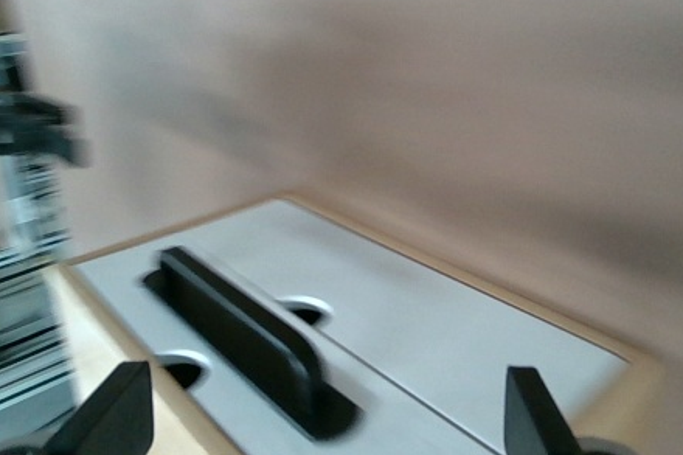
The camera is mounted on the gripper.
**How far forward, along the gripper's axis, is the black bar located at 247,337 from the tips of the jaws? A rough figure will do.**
13 cm

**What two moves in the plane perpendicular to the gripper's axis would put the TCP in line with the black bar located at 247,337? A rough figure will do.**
5 cm left, 4 cm down

